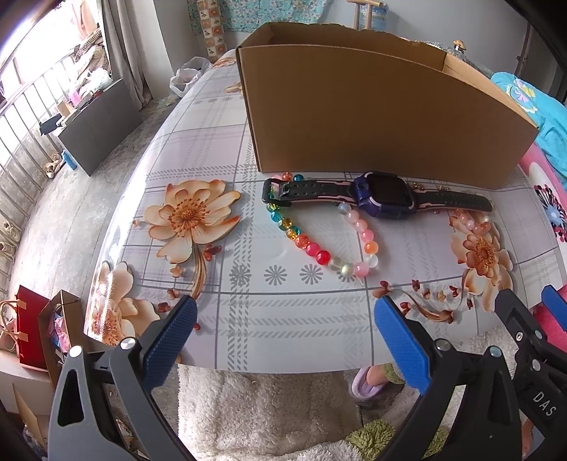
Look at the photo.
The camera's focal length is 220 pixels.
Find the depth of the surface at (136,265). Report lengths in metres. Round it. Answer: 0.15 m, roughly.
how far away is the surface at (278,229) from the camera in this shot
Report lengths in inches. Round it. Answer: Roughly 6 in.
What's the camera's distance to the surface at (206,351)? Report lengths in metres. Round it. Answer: I'd estimate 0.12 m.
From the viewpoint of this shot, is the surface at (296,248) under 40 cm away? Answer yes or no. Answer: yes
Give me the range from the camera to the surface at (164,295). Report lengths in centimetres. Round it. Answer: About 14 cm.
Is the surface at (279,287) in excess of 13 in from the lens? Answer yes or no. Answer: no
